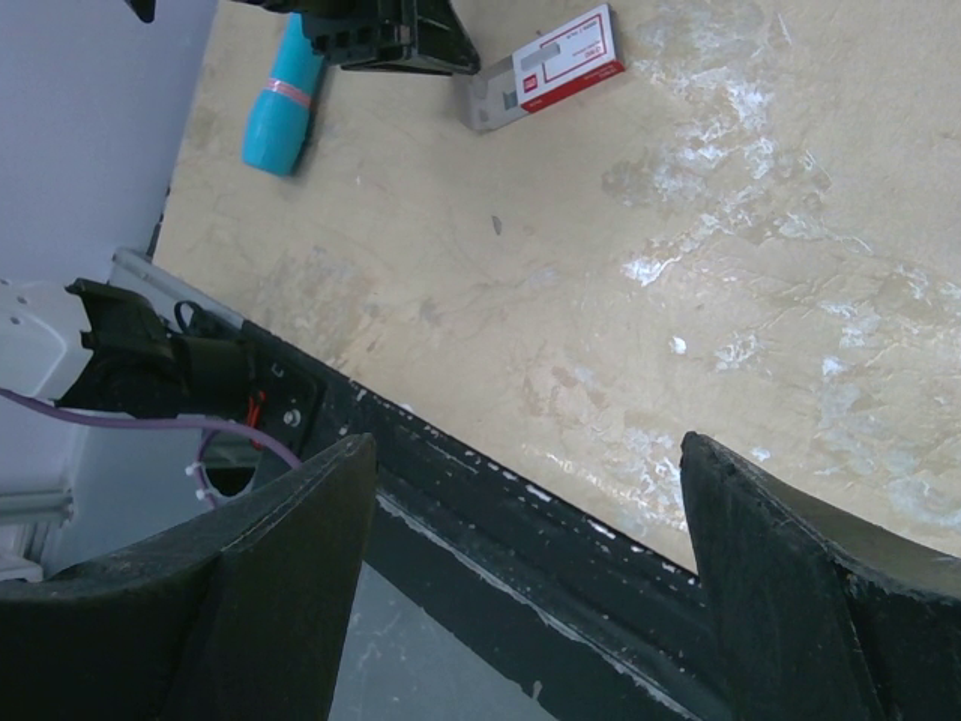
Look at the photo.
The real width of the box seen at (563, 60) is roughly 4.1 cm.
